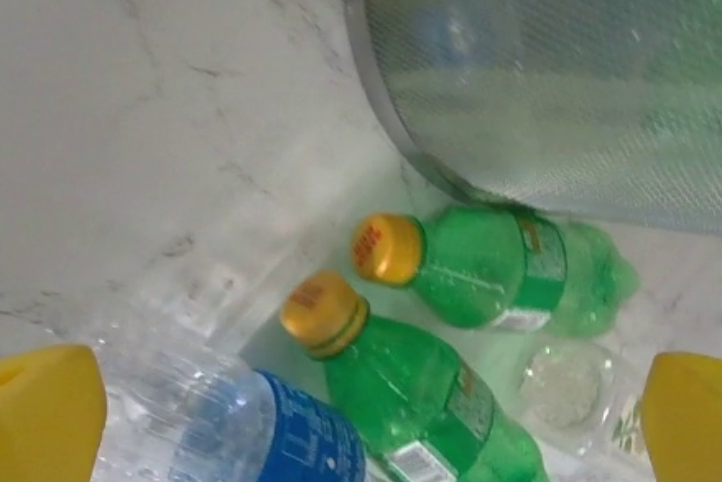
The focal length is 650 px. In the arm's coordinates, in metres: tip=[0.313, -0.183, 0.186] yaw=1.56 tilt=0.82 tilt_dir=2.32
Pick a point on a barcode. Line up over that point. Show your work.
Barcode: at (413, 463)
Spot straight below the gripper: (80, 264)
Offset right in the image ≈ 0.114 m
Offset up in the image ≈ -0.081 m
Image right, in the arm's axes = (cos(yaw), sin(yaw)) = (cos(1.56), sin(1.56)) = (0.011, 1.000)
Image up, in the arm's axes = (-sin(yaw), cos(yaw)) = (-1.000, 0.011)
Move = offset right × image right + offset up × image up = 0.114 × (0.011, 1.000) + (-0.081) × (-1.000, 0.011) = (0.082, 0.113) m
Target = tip + move = (0.313, -0.183) + (0.082, 0.113) = (0.395, -0.070) m
Length of the move = √(0.082² + 0.113²) = 0.140 m
Already lined up (within 0.02 m)? 0.140 ≥ 0.02, so no
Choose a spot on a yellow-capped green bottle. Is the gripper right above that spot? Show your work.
Yellow-capped green bottle: at (428, 418)
Spot straight below the gripper: (80, 264)
Offset right in the image ≈ 0.117 m
Offset up in the image ≈ -0.062 m
Image right, in the arm's axes = (cos(yaw), sin(yaw)) = (cos(1.56), sin(1.56)) = (0.011, 1.000)
Image up, in the arm's axes = (-sin(yaw), cos(yaw)) = (-1.000, 0.011)
Move = offset right × image right + offset up × image up = 0.117 × (0.011, 1.000) + (-0.062) × (-1.000, 0.011) = (0.063, 0.116) m
Target = tip + move = (0.313, -0.183) + (0.063, 0.116) = (0.376, -0.067) m
Length of the move = √(0.063² + 0.116²) = 0.132 m
Lined up (within 0.02 m)? 0.132 ≥ 0.02, so no
